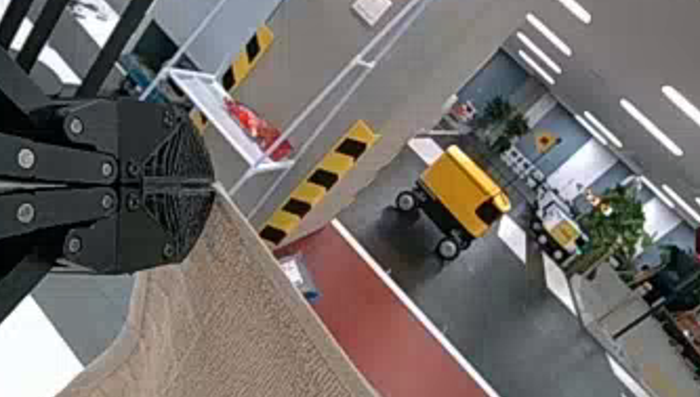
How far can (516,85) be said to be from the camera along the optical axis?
354.55 inches

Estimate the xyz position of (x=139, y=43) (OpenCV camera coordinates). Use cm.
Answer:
(-107.4, -79.8, 233.3)

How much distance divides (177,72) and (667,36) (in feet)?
14.50

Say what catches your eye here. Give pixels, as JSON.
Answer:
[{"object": "towel", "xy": [246, 345]}]

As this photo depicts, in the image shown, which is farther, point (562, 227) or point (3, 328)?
point (562, 227)

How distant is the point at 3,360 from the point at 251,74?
5.897 ft

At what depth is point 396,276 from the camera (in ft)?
10.03

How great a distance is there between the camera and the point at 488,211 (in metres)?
3.73

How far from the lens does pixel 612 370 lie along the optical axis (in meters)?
5.12

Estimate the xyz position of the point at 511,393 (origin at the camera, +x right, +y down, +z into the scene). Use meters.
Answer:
(1.052, 1.269, 2.941)

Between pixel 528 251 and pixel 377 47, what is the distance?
234.63 inches

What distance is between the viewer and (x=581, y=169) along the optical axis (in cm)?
890.3

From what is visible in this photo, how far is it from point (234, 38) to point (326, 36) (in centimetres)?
45.5

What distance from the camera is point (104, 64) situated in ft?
5.67

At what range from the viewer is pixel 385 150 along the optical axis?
7.580 ft

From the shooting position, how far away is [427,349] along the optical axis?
102.85 inches

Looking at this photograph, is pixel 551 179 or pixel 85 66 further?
pixel 551 179
